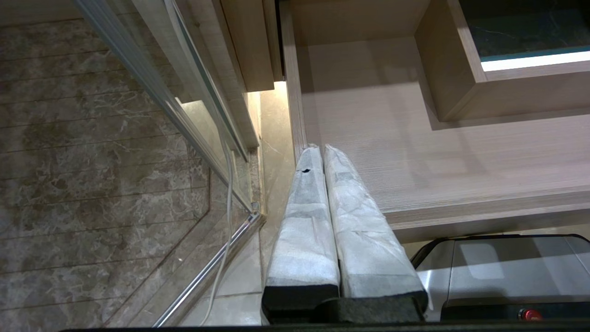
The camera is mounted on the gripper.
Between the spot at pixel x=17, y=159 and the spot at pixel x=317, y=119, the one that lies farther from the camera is the spot at pixel x=17, y=159.
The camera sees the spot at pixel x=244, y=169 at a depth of 711 mm.
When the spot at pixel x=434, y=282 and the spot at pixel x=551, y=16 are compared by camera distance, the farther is the spot at pixel x=551, y=16.
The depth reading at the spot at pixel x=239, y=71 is 540 mm.
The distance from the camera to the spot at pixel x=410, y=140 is 518 mm.
